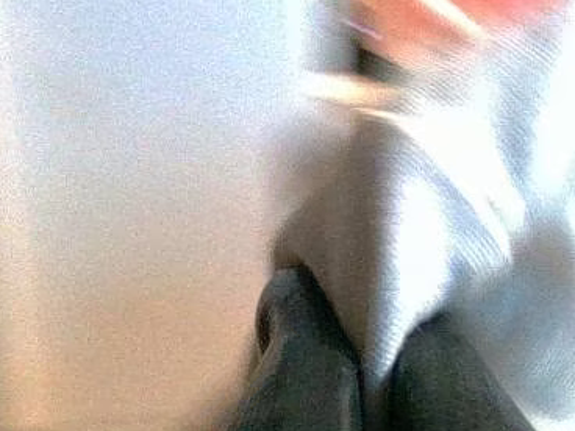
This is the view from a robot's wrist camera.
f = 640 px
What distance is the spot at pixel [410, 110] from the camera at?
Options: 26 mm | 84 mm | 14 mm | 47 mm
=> 84 mm
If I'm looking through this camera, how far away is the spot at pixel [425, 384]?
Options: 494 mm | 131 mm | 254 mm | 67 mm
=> 67 mm
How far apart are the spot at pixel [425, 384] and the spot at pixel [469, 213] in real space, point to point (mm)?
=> 24 mm
